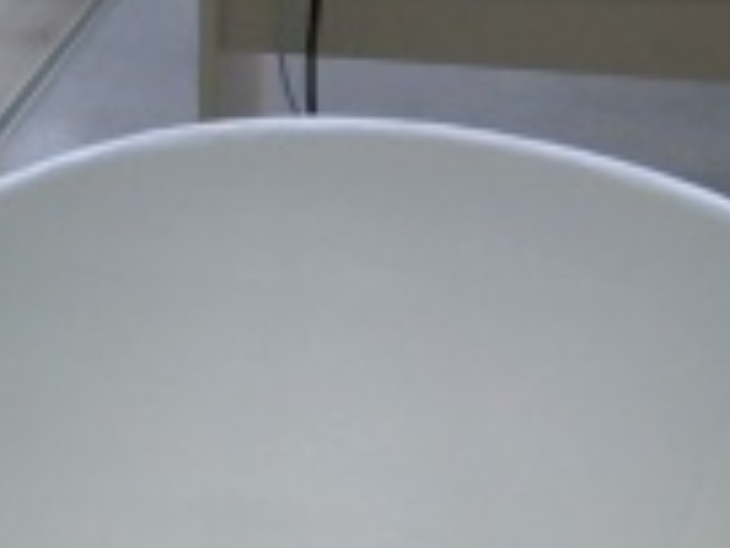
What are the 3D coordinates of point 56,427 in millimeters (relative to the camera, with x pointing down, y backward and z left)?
(13, -97, 26)

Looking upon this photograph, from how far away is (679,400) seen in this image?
0.115 meters

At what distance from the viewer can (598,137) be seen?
7.046ft

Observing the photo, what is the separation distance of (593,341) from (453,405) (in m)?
0.015

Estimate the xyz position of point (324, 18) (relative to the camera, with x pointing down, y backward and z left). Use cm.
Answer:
(-31.2, -143.5, 5.2)

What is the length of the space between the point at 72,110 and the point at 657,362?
2.099 meters

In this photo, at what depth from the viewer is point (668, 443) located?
0.381 feet

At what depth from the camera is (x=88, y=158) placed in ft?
0.324

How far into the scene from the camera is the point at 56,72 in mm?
2292

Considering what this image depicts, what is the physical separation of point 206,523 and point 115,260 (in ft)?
0.094

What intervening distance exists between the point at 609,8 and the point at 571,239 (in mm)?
1379

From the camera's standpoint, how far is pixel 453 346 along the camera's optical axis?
0.372 ft

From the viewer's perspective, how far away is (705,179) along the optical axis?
2027 millimetres

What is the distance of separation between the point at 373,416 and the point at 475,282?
17 millimetres

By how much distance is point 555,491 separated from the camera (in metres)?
0.125

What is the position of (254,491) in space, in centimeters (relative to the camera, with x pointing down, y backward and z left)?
(2.1, -11.5, 1.1)

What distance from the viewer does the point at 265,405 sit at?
11.4cm
